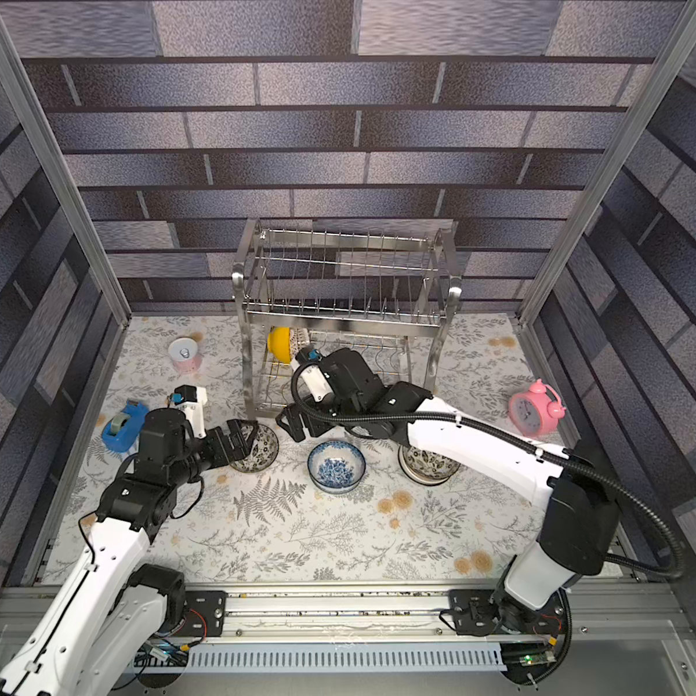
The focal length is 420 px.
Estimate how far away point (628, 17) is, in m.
0.737
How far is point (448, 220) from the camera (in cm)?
104.8
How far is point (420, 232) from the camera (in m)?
1.071
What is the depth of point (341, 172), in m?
0.954
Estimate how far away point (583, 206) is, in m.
0.979
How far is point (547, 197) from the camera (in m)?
1.002
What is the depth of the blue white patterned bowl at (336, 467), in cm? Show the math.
Actual size ≈ 12.0 cm
Opposite edges: (307, 467), (365, 467)
Size in the image = 365 - 307 = 58 px
Depth = focal length · actual size / size in the image = 420 · 12.0 / 58 = 86.9 cm
